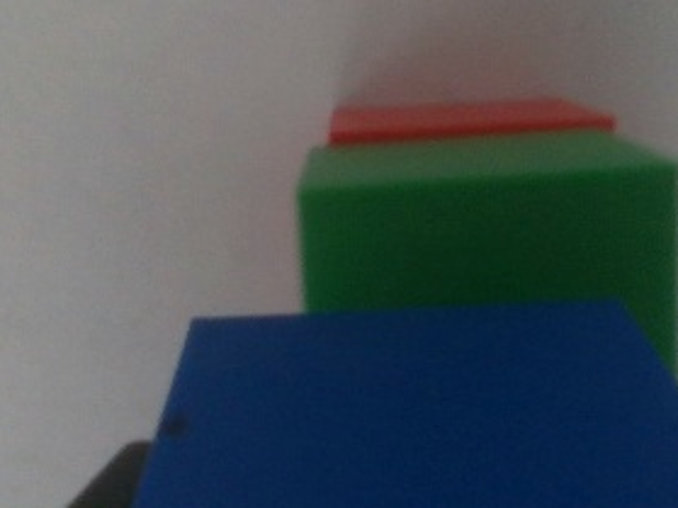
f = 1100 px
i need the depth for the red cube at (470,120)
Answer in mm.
220 millimeters

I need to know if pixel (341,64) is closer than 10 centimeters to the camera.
no

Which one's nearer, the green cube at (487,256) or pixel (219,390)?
pixel (219,390)

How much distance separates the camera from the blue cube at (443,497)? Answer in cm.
10.5 centimeters

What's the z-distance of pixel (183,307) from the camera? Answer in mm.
236 millimeters

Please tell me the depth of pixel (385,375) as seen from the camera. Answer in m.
0.133 meters

